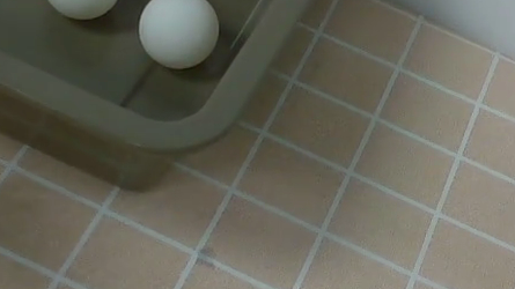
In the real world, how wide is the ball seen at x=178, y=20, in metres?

Maybe 0.039 metres.

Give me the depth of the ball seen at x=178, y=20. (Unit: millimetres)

The camera is 521 millimetres from the ball seen at x=178, y=20.

